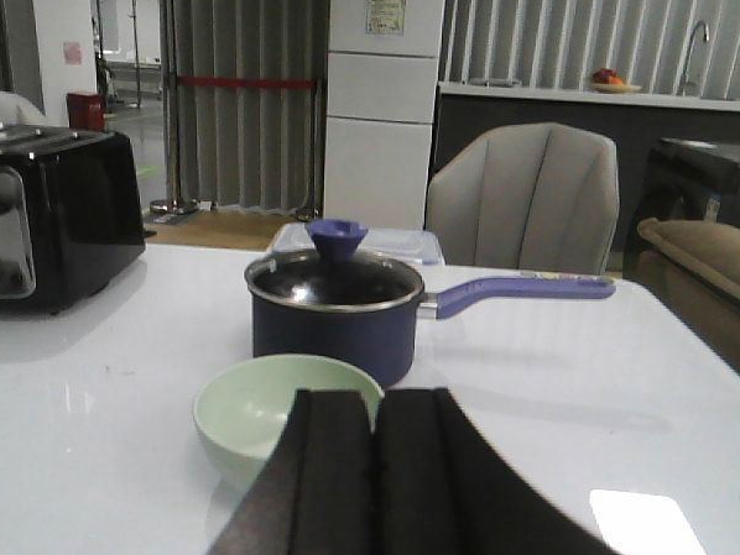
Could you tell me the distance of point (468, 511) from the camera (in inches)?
3.16

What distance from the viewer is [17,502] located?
1.322 feet

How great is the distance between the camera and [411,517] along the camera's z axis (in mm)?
83

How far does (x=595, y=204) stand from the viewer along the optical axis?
1523 millimetres

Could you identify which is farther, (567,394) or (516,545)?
(567,394)

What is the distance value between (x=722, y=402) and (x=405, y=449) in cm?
61.4

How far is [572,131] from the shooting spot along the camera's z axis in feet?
5.222

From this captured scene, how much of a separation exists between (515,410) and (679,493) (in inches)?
5.64

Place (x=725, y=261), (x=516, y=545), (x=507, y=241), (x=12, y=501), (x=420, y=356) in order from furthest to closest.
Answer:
(x=507, y=241) > (x=725, y=261) > (x=420, y=356) > (x=12, y=501) > (x=516, y=545)

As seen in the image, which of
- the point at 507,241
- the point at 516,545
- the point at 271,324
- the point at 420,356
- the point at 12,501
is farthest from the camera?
the point at 507,241

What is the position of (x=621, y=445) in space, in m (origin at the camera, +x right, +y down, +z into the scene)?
(0.210, 0.140, 0.518)

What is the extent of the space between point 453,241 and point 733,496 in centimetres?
121.5

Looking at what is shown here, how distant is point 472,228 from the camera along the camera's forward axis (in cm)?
165.8

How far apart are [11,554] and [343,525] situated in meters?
0.378

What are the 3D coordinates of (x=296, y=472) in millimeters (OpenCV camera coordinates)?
(-11, 28, 88)

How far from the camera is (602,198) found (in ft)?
4.970

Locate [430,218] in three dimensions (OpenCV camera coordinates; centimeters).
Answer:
(16.0, -15.9, 162.7)

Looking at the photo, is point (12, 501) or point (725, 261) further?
point (725, 261)

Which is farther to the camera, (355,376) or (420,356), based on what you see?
(420,356)

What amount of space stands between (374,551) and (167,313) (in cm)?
66.5

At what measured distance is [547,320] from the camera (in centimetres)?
76.9

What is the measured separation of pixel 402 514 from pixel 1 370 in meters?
0.589

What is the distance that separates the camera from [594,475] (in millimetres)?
477
